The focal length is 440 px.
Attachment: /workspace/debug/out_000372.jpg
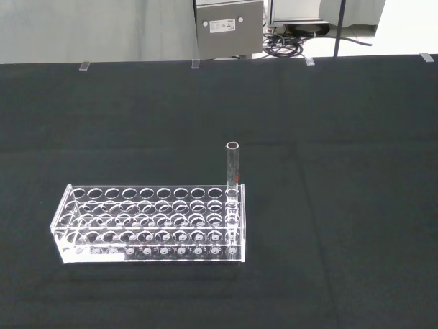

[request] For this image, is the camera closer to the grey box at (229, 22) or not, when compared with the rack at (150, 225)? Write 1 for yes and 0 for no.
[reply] 0
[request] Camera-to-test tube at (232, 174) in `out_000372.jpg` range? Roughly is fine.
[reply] 58 cm.
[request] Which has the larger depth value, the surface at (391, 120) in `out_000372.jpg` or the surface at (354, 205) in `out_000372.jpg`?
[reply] The surface at (391, 120) in `out_000372.jpg`.
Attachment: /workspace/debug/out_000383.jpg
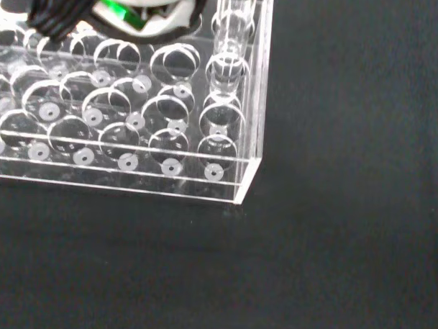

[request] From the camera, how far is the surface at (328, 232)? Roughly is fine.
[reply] 24 cm.
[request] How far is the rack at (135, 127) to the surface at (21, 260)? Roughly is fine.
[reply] 9 cm.
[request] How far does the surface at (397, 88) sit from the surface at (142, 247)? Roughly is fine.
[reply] 18 cm.
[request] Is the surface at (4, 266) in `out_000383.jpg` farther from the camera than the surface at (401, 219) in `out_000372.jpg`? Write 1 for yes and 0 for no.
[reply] 0
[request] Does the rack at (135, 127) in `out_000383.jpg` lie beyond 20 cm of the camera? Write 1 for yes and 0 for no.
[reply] 1
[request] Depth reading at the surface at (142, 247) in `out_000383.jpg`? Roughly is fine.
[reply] 23 cm.
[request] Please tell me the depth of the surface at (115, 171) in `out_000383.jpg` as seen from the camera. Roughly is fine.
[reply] 24 cm.
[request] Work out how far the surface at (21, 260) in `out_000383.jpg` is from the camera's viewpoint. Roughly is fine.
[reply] 22 cm.
